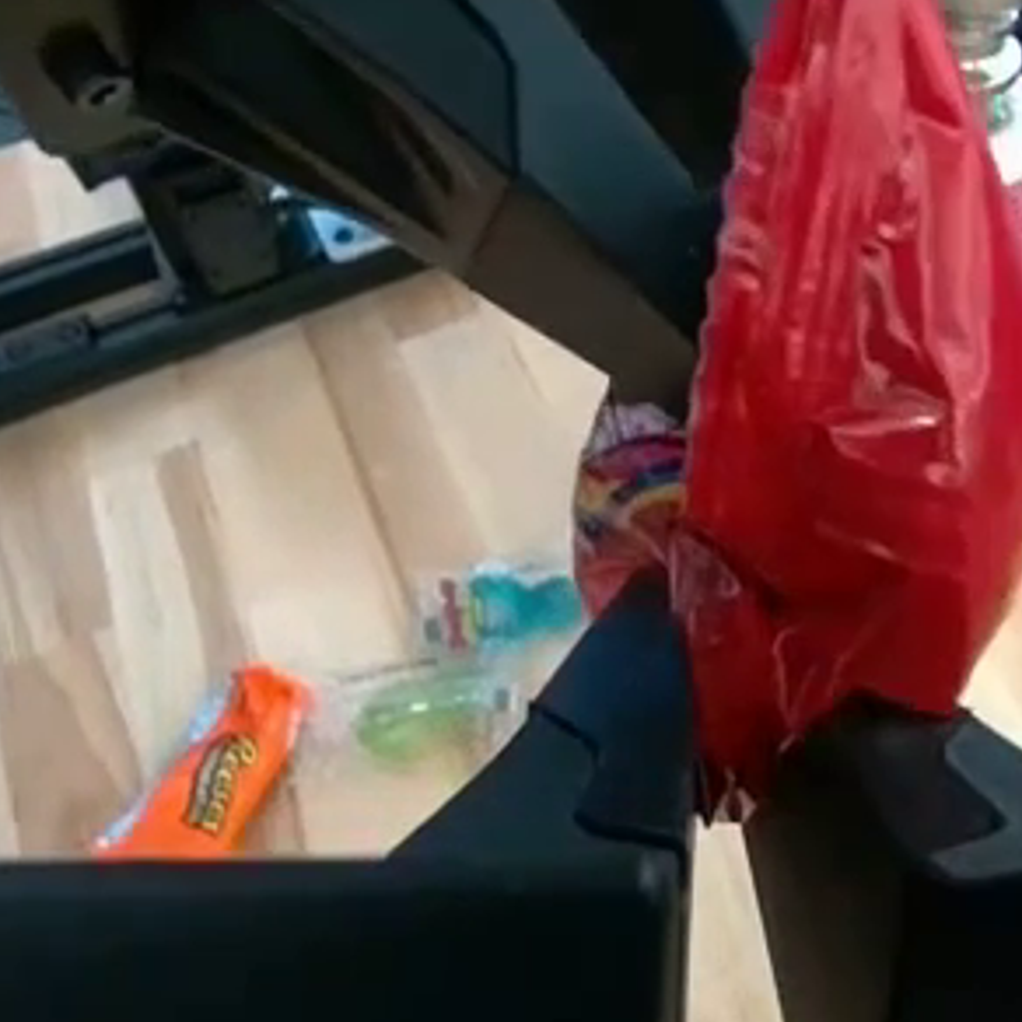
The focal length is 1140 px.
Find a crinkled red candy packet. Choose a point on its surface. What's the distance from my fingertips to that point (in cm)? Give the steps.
Where the fingertips would meet: pixel (742, 631), depth ≈ 10.9 cm
Crinkled red candy packet: pixel (866, 411), depth ≈ 7.5 cm
Forward = object depth − fingertip depth = 7.5 − 10.9 = -3.4 cm
Right of the fingertips ≈ 0.5 cm
Down from the fingertips ≈ -2.0 cm
Distance = √(forward² + right² + down²) = √((-3.4)² + 0.5² + (-2.0)²) = 4.0 cm
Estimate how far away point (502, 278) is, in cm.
9.6
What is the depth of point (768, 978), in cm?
31.8
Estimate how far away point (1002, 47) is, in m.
0.426
